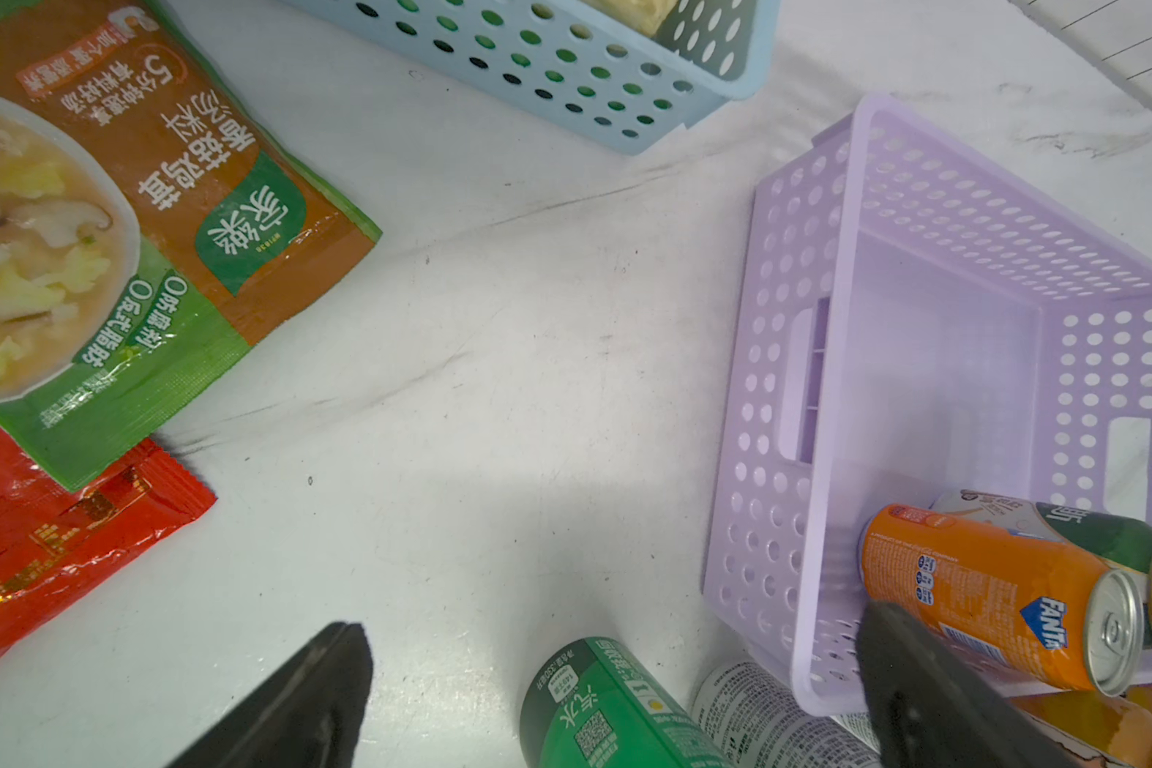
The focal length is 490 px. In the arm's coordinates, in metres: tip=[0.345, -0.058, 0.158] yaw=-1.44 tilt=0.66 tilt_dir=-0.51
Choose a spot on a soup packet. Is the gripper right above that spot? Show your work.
Soup packet: at (94, 233)
Where the gripper would land: (452, 493)
Offset right in the picture: about -0.119 m
Offset up in the picture: about 0.092 m
Picture right, in the arm's axes = (cos(yaw), sin(yaw)) = (cos(-1.44), sin(-1.44)) = (0.130, -0.991)
Picture up, in the arm's axes = (-sin(yaw), cos(yaw)) = (0.991, 0.130)
Move = offset right * picture right + offset up * picture up = -0.119 * (0.130, -0.991) + 0.092 * (0.991, 0.130) = (0.076, 0.130) m
New position = tip + move = (0.345, -0.058) + (0.076, 0.130) = (0.421, 0.072) m
Distance to move = sqrt(0.076^2 + 0.130^2) = 0.151 m
Lined up (within 0.02 m)? 0.151 >= 0.02, so no
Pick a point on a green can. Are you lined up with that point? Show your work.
Green can: at (612, 739)
Where the gripper would land: (452, 493)
Offset right in the picture: about 0.046 m
Offset up in the picture: about -0.076 m
Picture right, in the arm's axes = (cos(yaw), sin(yaw)) = (cos(-1.44), sin(-1.44)) = (0.130, -0.991)
Picture up, in the arm's axes = (-sin(yaw), cos(yaw)) = (0.991, 0.130)
Move = offset right * picture right + offset up * picture up = 0.046 * (0.130, -0.991) + (-0.076) * (0.991, 0.130) = (-0.069, -0.055) m
New position = tip + move = (0.345, -0.058) + (-0.069, -0.055) = (0.276, -0.113) m
Distance to move = sqrt((-0.069)^2 + (-0.055)^2) = 0.088 m
Lined up (within 0.02 m)? 0.088 >= 0.02, so no
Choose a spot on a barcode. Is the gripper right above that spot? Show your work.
Barcode: at (982, 645)
Where the gripper would land: (452, 493)
Offset right in the picture: about 0.246 m
Offset up in the picture: about -0.078 m
Picture right, in the arm's axes = (cos(yaw), sin(yaw)) = (cos(-1.44), sin(-1.44)) = (0.130, -0.991)
Picture up, in the arm's axes = (-sin(yaw), cos(yaw)) = (0.991, 0.130)
Move = offset right * picture right + offset up * picture up = 0.246 * (0.130, -0.991) + (-0.078) * (0.991, 0.130) = (-0.045, -0.254) m
New position = tip + move = (0.345, -0.058) + (-0.045, -0.254) = (0.300, -0.312) m
Distance to move = sqrt((-0.045)^2 + (-0.254)^2) = 0.258 m
Lined up (within 0.02 m)? 0.258 >= 0.02, so no
